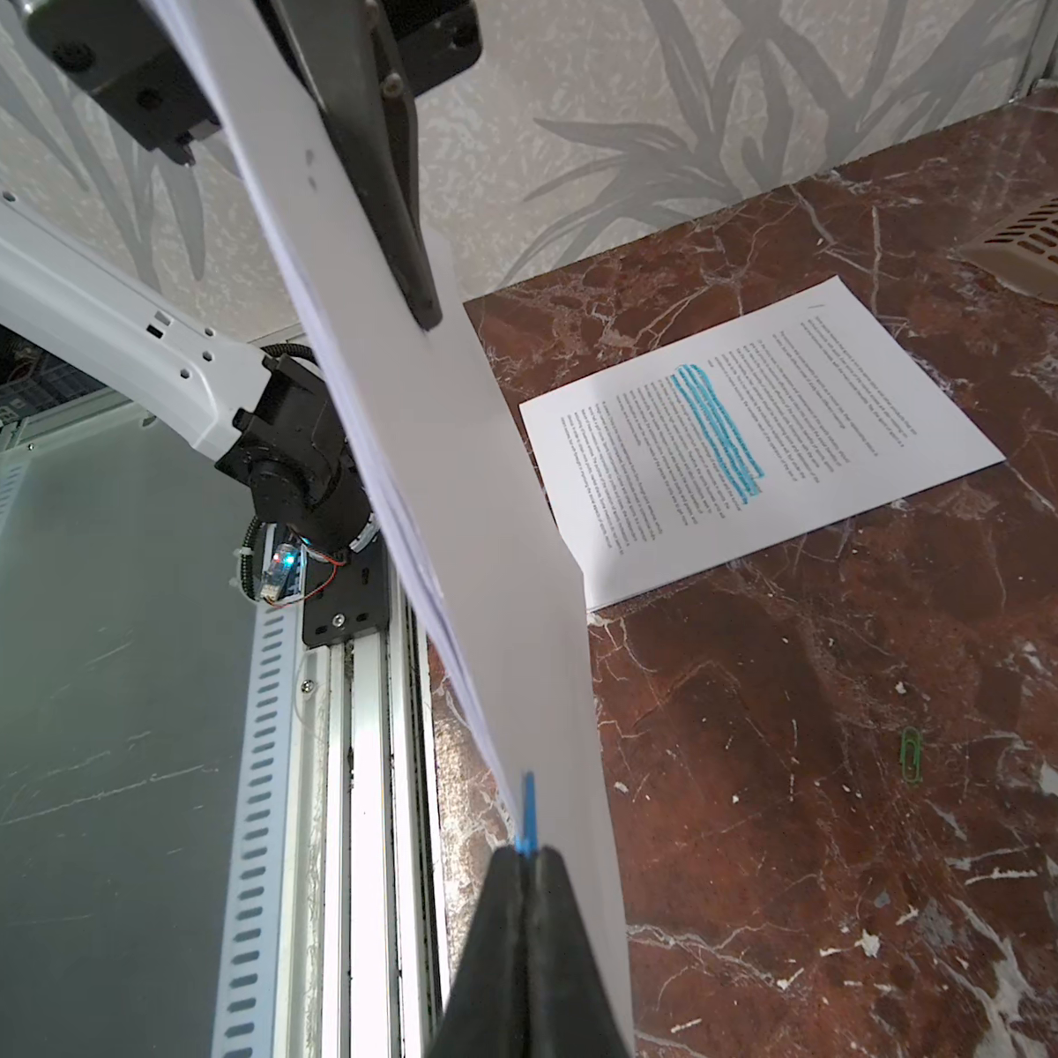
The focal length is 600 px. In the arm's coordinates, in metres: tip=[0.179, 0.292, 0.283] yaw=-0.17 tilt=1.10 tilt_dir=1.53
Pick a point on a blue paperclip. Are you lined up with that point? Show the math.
Blue paperclip: pixel (528, 810)
Where the gripper would land if lowered straight down: (656, 953)
Gap right in the picture ≈ 0.000 m
Gap up in the picture ≈ 0.009 m
Picture right, in the arm's axes = (cos(yaw), sin(yaw)) = (cos(-0.17), sin(-0.17)) = (0.986, -0.169)
Picture up, in the arm's axes = (-sin(yaw), cos(yaw)) = (0.169, 0.986)
Move = gap right × picture right + gap up × picture up = 0.000 × (0.986, -0.169) + 0.009 × (0.169, 0.986) = (0.002, 0.009) m
New position = tip + move = (0.179, 0.292) + (0.002, 0.009) = (0.181, 0.301) m
Length of the move = √(0.002² + 0.009²) = 0.009 m
Lined up (within 0.02 m)? 0.009 < 0.02, so yes
